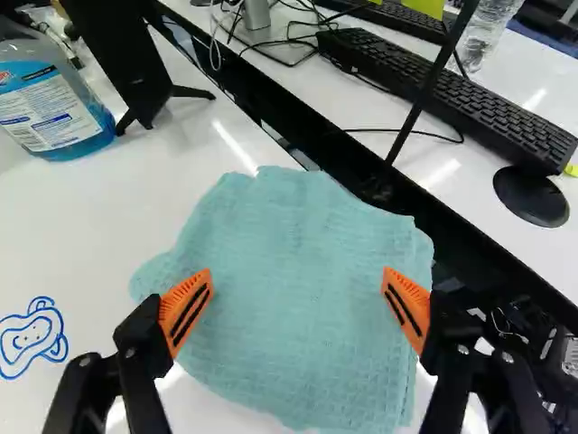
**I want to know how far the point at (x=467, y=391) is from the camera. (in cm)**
About 8.7 cm

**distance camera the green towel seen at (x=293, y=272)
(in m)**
About 0.190 m

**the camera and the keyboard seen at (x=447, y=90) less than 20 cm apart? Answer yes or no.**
No

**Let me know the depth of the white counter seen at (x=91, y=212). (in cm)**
About 24.7 cm

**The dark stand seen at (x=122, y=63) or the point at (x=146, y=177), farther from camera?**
The point at (x=146, y=177)

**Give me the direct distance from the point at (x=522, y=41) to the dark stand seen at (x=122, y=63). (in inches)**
About 30.9 in

